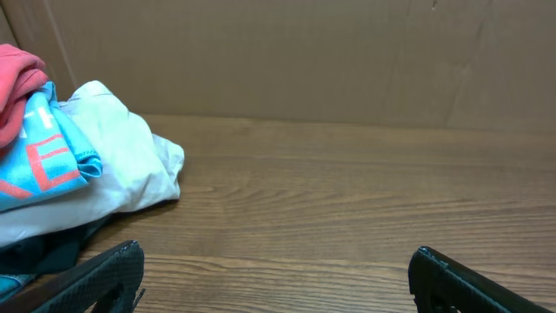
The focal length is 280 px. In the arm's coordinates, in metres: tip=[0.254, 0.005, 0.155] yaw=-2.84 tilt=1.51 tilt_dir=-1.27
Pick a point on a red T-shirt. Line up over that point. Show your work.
Red T-shirt: at (17, 83)
Spot straight below the gripper: below the picture
Error right in the picture ≈ -0.258 m
Error up in the picture ≈ 0.209 m
Picture right, in the arm's axes = (cos(yaw), sin(yaw)) = (cos(-2.84), sin(-2.84)) = (-0.955, -0.297)
Picture up, in the arm's axes = (-sin(yaw), cos(yaw)) = (0.297, -0.955)
Move = error right × picture right + error up × picture up = -0.258 × (-0.955, -0.297) + 0.209 × (0.297, -0.955) = (0.308, -0.123) m
Target = tip + move = (0.254, 0.005) + (0.308, -0.123) = (0.562, -0.118) m
Length of the move = √(0.308² + (-0.123)²) = 0.332 m
Lined up before the move (within 0.02 m)? 0.332 ≥ 0.02, so no
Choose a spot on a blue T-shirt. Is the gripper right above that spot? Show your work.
Blue T-shirt: at (43, 156)
Spot straight below the gripper: below the picture
Error right in the picture ≈ -0.197 m
Error up in the picture ≈ 0.140 m
Picture right, in the arm's axes = (cos(yaw), sin(yaw)) = (cos(-2.84), sin(-2.84)) = (-0.955, -0.297)
Picture up, in the arm's axes = (-sin(yaw), cos(yaw)) = (0.297, -0.955)
Move = error right × picture right + error up × picture up = -0.197 × (-0.955, -0.297) + 0.140 × (0.297, -0.955) = (0.230, -0.075) m
Target = tip + move = (0.254, 0.005) + (0.230, -0.075) = (0.484, -0.070) m
Length of the move = √(0.230² + (-0.075)²) = 0.242 m
Lined up (within 0.02 m)? 0.242 ≥ 0.02, so no
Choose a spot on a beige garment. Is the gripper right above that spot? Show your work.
Beige garment: at (130, 165)
Spot straight below the gripper: below the picture
Error right in the picture ≈ -0.161 m
Error up in the picture ≈ 0.204 m
Picture right, in the arm's axes = (cos(yaw), sin(yaw)) = (cos(-2.84), sin(-2.84)) = (-0.955, -0.297)
Picture up, in the arm's axes = (-sin(yaw), cos(yaw)) = (0.297, -0.955)
Move = error right × picture right + error up × picture up = -0.161 × (-0.955, -0.297) + 0.204 × (0.297, -0.955) = (0.214, -0.147) m
Target = tip + move = (0.254, 0.005) + (0.214, -0.147) = (0.468, -0.142) m
Length of the move = √(0.214² + (-0.147)²) = 0.260 m
Lined up (within 0.02 m)? 0.260 ≥ 0.02, so no
